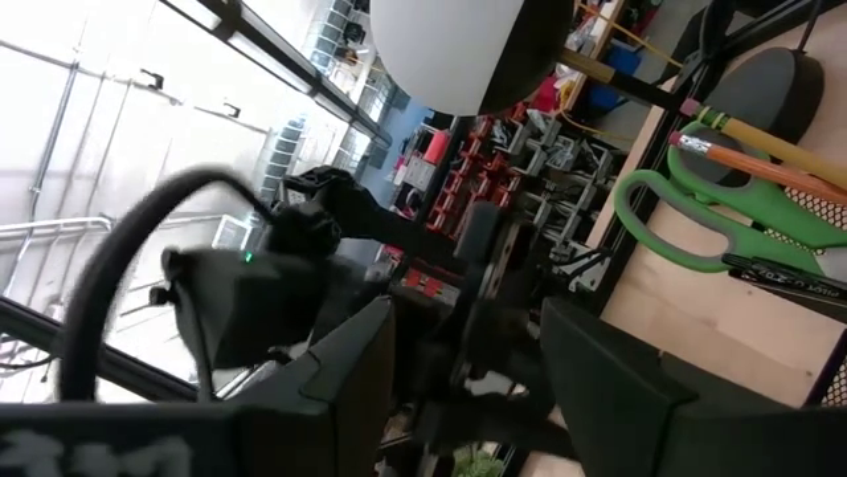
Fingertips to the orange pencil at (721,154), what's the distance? 6.8 inches
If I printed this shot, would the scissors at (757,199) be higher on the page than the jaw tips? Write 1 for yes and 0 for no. 1
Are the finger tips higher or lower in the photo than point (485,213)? lower
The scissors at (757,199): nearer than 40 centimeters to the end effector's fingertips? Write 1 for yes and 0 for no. 1
